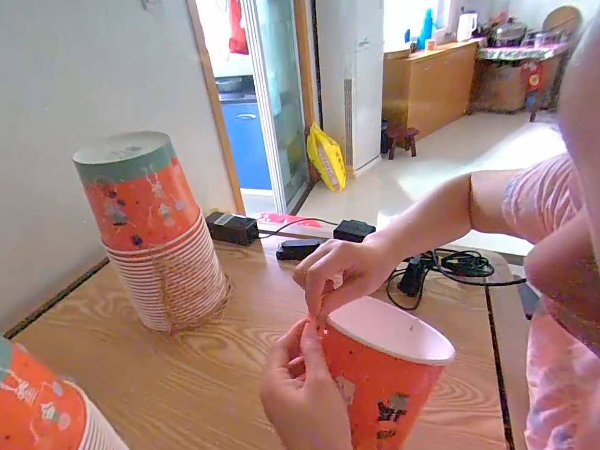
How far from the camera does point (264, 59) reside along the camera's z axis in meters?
2.156

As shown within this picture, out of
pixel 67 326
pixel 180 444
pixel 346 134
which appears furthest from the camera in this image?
pixel 346 134

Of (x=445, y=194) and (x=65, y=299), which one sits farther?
(x=65, y=299)

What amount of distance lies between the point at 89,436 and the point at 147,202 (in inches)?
10.86

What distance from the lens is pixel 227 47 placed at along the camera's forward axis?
2462mm

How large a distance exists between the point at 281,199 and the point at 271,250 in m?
1.973

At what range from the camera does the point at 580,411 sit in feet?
0.889

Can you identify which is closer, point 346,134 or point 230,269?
point 230,269

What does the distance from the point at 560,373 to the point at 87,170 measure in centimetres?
58.3

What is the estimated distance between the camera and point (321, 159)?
8.612 feet

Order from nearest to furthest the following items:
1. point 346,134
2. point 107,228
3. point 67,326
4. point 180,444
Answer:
point 180,444 < point 107,228 < point 67,326 < point 346,134

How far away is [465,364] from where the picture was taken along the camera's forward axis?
46.8 centimetres

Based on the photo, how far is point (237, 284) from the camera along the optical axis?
2.164 ft

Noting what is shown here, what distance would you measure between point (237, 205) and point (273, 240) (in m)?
1.110

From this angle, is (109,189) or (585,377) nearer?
(585,377)

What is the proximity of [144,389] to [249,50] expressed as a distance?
7.757 ft

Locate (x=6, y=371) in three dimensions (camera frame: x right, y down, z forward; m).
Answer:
(-0.234, 0.117, 0.256)

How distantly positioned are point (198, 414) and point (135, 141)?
41.0 centimetres

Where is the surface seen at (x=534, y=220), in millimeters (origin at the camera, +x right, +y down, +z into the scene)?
(235, -5, 321)

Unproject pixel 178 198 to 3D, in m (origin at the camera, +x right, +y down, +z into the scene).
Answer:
(-0.188, -0.041, 0.495)

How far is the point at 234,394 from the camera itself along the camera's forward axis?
0.458 m

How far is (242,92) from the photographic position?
2.341m

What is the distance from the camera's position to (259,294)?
0.632 meters
